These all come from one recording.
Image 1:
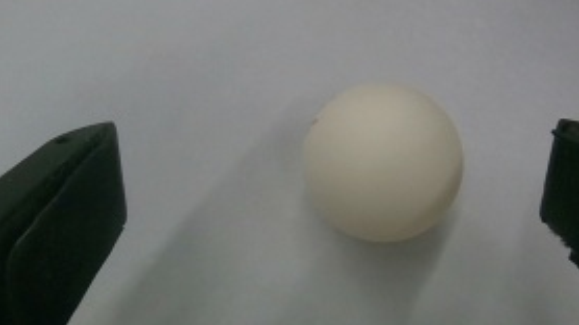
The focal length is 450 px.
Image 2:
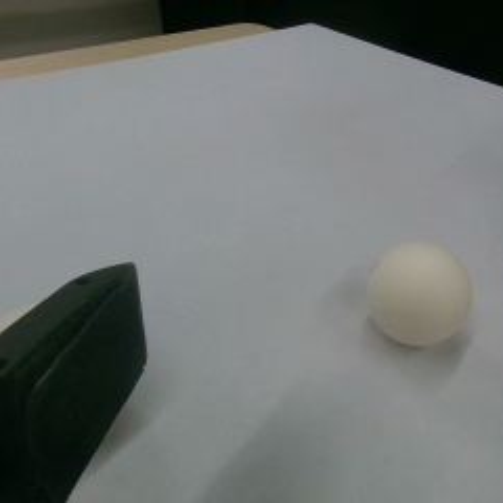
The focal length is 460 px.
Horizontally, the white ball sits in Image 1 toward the right.
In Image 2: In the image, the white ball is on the right.
